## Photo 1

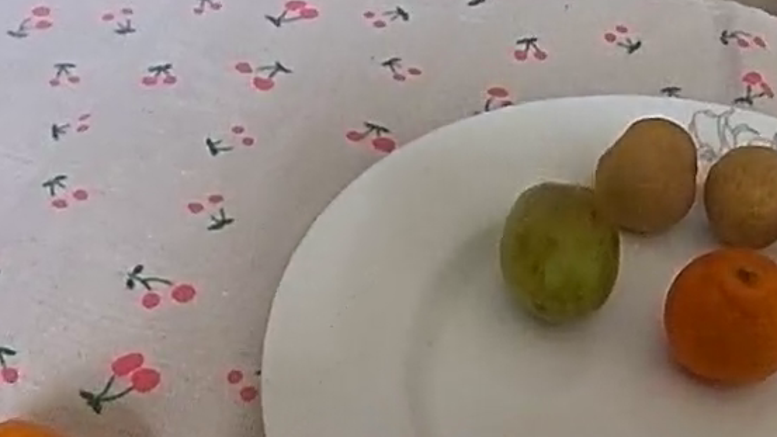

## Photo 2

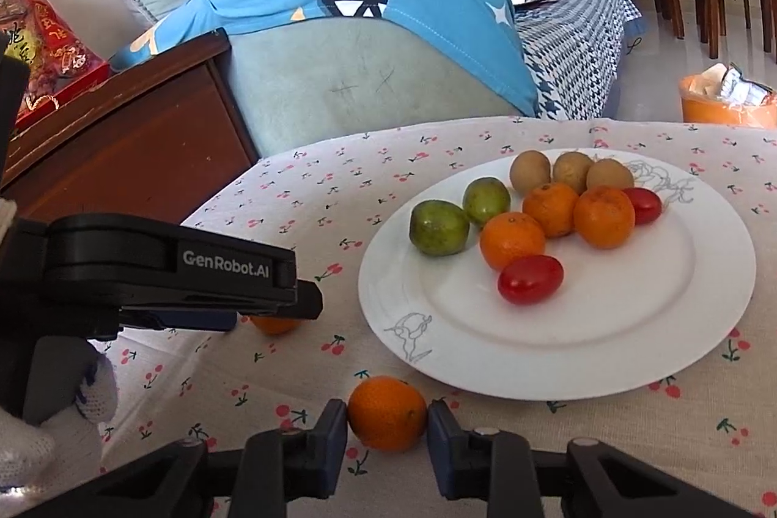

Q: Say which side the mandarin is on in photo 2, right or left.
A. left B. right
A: B. right
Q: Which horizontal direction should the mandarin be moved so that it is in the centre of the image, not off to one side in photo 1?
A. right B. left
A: B. left
